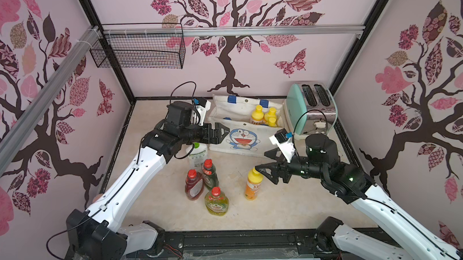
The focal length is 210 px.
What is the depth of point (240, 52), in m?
1.072
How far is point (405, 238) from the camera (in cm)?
42.7
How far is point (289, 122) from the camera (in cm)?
108.9
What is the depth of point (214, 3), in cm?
87.6
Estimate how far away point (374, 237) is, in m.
0.567
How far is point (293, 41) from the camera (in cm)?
102.8
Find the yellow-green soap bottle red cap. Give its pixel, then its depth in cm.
(217, 202), 72.7 cm
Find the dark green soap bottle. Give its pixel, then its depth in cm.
(210, 176), 78.2 cm
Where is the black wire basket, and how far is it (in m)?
(155, 51), 0.815 m
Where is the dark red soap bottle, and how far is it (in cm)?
(194, 184), 77.3 cm
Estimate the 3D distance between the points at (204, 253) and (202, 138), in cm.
42.6
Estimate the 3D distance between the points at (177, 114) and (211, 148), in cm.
48.8
